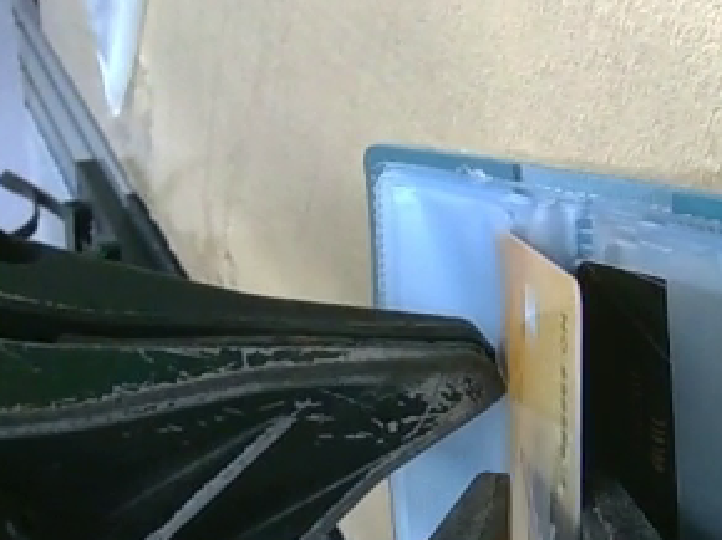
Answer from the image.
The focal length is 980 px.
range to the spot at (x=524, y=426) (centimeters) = 16.1
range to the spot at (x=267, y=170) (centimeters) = 30.1
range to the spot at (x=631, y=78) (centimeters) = 14.2
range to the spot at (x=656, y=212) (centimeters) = 13.4
